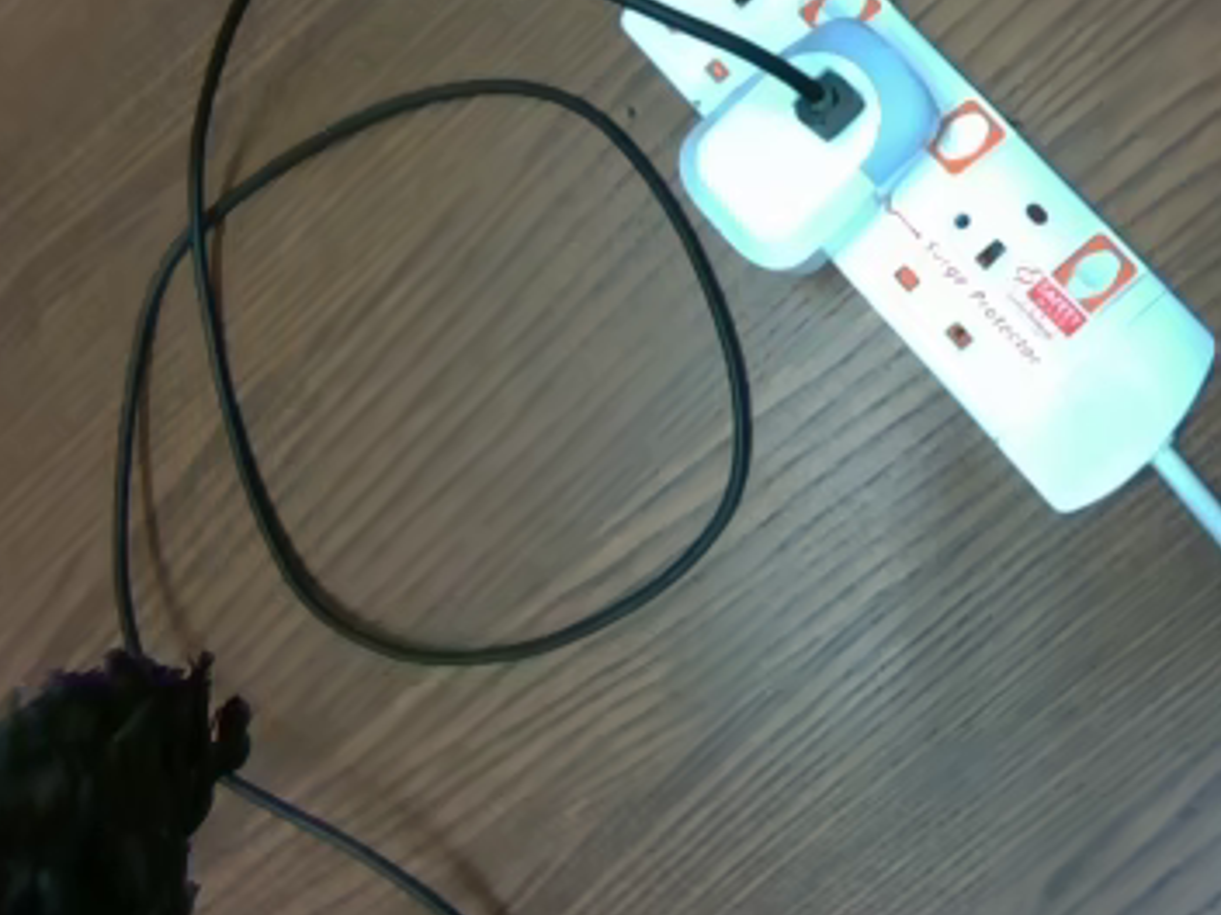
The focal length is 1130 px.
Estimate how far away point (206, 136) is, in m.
0.408
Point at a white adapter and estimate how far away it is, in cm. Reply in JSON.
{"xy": [896, 188], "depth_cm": 32.9}
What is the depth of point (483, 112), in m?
0.391
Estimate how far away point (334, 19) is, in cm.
40.6
